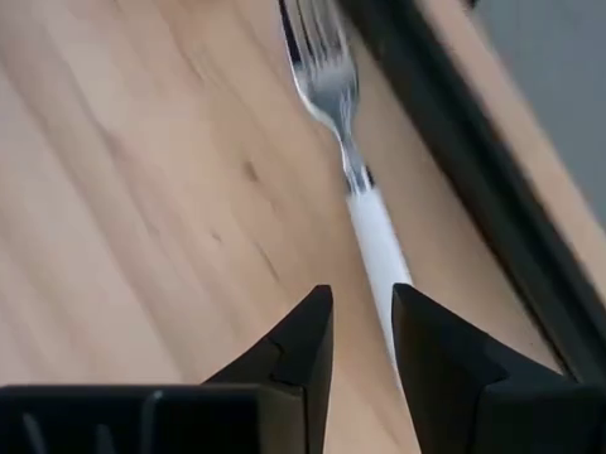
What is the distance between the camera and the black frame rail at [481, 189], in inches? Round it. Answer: 6 inches
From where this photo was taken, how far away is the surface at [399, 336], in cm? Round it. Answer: 10 centimeters
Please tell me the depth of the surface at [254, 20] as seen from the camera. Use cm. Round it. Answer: 16 centimeters
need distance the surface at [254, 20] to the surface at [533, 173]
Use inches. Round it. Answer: 5 inches
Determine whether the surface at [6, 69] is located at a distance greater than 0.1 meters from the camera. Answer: Yes
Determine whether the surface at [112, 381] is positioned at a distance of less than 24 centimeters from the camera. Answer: Yes
